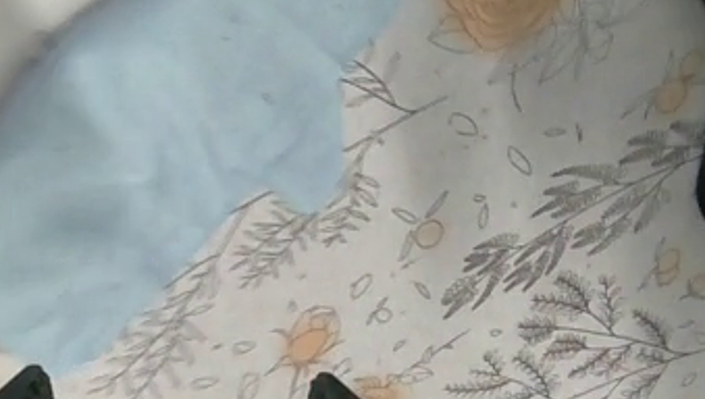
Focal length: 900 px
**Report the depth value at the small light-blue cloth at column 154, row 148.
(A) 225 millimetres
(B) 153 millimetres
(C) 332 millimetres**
A

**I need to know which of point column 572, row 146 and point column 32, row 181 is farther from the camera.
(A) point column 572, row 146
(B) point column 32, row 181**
A

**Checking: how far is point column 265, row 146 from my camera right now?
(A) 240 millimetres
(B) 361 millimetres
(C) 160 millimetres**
A

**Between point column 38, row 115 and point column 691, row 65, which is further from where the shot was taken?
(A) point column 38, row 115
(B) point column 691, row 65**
B

